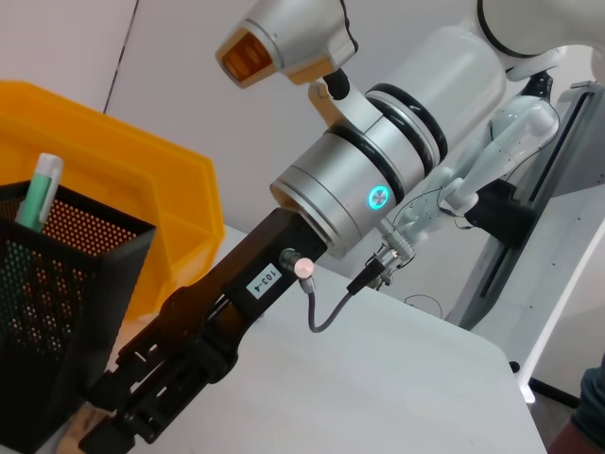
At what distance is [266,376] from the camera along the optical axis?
0.43 m

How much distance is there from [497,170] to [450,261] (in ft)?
2.04

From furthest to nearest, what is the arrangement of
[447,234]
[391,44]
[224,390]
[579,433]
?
1. [447,234]
2. [579,433]
3. [391,44]
4. [224,390]

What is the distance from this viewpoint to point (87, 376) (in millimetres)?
301

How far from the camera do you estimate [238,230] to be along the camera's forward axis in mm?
808

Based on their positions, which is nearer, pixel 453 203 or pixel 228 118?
pixel 228 118

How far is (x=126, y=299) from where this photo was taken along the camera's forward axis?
30.6 cm

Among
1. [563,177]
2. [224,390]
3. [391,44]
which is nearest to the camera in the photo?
[224,390]

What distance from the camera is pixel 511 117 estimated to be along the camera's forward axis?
1.81 m

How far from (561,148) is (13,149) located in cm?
178.6

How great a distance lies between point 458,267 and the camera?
2313 millimetres

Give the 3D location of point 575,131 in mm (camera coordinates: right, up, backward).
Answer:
(866, 304, -1809)

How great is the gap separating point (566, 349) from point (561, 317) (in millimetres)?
165

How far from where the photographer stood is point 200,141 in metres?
0.79

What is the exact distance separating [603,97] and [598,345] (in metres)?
1.44

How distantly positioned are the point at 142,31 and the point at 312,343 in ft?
1.60

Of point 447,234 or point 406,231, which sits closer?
point 406,231

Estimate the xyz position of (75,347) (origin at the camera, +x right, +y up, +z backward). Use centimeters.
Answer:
(-10.3, -5.5, -26.9)

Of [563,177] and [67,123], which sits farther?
[563,177]

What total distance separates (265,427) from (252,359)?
82mm

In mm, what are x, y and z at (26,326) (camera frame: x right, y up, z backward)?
(-123, -45, -266)

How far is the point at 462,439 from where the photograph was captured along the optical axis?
46.2cm

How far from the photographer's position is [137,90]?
0.78 metres
